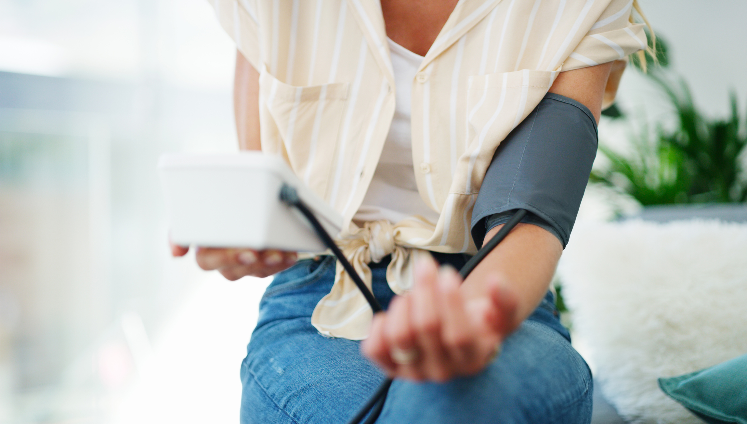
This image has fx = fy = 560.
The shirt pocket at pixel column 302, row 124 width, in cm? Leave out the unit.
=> 10.2
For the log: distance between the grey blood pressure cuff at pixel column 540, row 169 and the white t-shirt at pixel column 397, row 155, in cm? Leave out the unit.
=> 21.8
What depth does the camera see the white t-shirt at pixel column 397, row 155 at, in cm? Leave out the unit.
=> 67.5
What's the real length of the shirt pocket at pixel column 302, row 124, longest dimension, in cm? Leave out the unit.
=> 15.7
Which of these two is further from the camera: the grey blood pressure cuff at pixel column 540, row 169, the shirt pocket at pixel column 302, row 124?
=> shirt pocket
